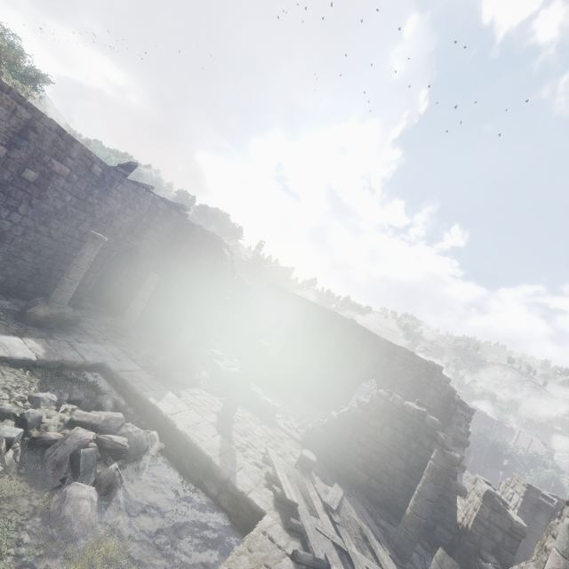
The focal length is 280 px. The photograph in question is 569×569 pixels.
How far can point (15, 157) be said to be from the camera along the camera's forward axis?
10.3 meters

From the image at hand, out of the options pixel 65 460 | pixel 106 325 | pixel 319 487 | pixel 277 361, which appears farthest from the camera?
pixel 277 361

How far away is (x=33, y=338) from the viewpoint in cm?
873

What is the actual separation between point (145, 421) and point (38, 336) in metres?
5.02

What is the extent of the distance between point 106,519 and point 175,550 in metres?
1.43

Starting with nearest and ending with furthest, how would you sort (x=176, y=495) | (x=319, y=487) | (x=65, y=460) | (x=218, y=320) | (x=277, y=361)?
1. (x=65, y=460)
2. (x=176, y=495)
3. (x=319, y=487)
4. (x=218, y=320)
5. (x=277, y=361)

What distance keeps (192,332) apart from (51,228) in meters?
7.40

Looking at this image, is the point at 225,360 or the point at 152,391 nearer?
the point at 152,391

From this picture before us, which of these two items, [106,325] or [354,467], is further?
[106,325]

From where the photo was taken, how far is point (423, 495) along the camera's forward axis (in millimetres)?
8391

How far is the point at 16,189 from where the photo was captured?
10.6 m

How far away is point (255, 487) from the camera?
7.52 meters

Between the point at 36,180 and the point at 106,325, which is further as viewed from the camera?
the point at 106,325

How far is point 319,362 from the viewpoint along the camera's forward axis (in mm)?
22172

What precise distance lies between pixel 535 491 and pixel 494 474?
52142mm

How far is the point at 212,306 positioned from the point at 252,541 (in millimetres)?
11422

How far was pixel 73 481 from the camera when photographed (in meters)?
5.59

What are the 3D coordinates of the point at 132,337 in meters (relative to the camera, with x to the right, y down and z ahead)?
(-7.67, 2.66, 14.30)

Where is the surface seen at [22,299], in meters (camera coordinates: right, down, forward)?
(-11.14, 0.62, 12.10)

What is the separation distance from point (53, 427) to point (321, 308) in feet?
63.6

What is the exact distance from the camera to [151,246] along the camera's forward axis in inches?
657

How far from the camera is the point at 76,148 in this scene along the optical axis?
11.7m

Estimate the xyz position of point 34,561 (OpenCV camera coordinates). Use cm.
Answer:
(-366, 405, 416)
